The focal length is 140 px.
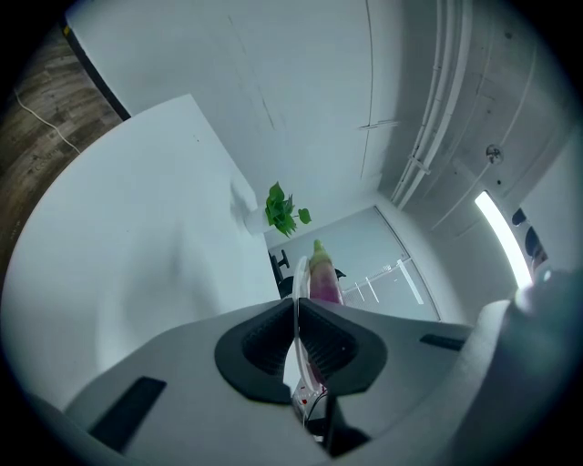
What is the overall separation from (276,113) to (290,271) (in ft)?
6.799

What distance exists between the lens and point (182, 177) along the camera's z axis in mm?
181

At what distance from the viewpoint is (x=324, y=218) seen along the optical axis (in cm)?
244.6

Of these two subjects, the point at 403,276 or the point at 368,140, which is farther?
the point at 403,276

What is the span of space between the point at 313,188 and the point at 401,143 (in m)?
1.512

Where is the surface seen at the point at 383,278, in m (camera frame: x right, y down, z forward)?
(1.403, 0.716, 1.830)

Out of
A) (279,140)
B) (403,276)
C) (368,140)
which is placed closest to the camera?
(279,140)

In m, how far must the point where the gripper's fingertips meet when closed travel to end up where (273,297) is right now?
0.383

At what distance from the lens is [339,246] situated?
223.5 cm

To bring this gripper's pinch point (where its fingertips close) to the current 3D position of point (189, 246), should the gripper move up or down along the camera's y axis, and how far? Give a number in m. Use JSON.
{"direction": "up", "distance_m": 0.033}

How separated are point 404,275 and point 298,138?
94.19 inches

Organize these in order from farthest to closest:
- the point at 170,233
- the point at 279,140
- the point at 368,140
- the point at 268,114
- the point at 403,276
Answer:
the point at 403,276 → the point at 368,140 → the point at 279,140 → the point at 268,114 → the point at 170,233

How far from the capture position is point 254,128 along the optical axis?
39.23 inches

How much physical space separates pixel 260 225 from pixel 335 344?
16.97 inches

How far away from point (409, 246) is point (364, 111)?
2142 mm

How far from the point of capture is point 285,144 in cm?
119.5

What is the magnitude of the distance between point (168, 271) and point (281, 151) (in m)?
1.409

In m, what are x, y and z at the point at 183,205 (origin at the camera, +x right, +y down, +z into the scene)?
(-0.162, -0.039, 0.172)

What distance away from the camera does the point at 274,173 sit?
1.437 metres

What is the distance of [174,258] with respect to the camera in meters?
0.131

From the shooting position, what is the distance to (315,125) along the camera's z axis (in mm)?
1107

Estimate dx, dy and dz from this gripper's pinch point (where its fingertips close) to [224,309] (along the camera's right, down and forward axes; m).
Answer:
(-0.113, 0.068, 0.074)

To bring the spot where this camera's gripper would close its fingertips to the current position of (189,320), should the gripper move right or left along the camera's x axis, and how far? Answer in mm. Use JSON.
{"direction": "left", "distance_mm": 122}

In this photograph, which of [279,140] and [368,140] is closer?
[279,140]

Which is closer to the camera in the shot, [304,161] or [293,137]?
[293,137]

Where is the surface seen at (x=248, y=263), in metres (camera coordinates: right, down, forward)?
(-0.116, 0.084, 0.346)

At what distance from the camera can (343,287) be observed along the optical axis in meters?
1.911
